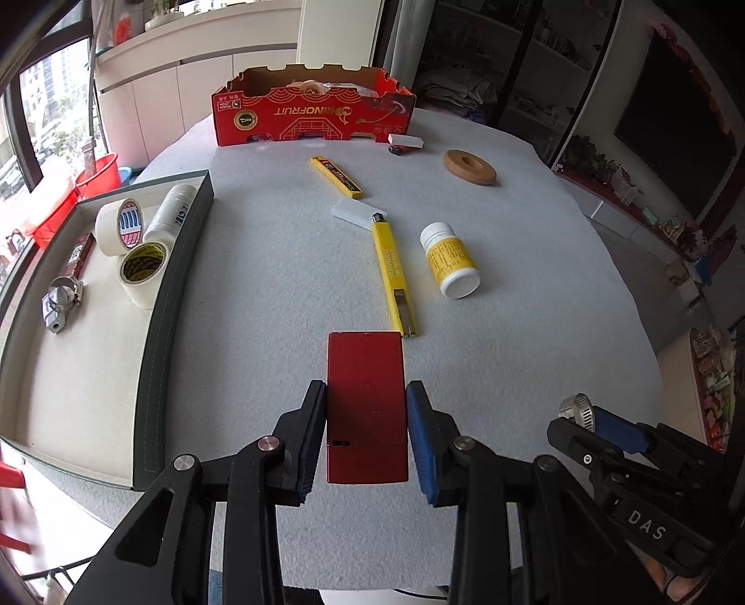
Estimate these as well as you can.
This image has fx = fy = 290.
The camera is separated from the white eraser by 36 centimetres.
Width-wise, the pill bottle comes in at 3 centimetres.
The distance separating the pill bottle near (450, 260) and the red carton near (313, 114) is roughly 30 centimetres.
